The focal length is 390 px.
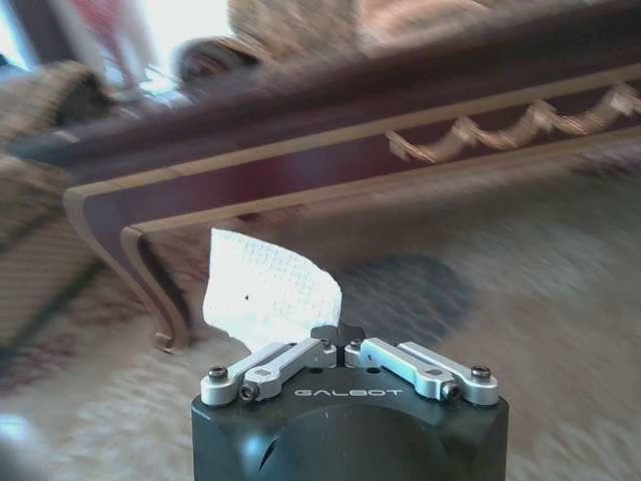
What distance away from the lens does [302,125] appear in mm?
604

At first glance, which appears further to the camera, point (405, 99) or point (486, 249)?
point (486, 249)

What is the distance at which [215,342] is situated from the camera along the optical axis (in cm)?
89.5

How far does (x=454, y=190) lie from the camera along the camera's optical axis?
1296mm

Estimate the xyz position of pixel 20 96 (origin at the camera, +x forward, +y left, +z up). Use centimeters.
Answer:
(129.9, 98.3, 49.0)

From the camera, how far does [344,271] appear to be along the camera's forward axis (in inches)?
40.59

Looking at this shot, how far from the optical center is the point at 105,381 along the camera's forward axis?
0.86 meters

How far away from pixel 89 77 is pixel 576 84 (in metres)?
1.51

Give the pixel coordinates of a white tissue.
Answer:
(269,287)

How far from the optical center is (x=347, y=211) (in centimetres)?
134.1

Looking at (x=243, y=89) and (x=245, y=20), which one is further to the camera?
(x=245, y=20)

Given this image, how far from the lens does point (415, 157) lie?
621mm

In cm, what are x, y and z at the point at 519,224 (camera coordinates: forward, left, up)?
(102.7, -53.9, 4.8)

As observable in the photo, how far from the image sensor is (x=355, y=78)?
54.7 cm

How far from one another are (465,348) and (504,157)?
344 millimetres

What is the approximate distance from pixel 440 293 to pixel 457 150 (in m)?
0.36

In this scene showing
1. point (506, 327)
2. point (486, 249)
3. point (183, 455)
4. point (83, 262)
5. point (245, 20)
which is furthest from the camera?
point (245, 20)

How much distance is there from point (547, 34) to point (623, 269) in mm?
551
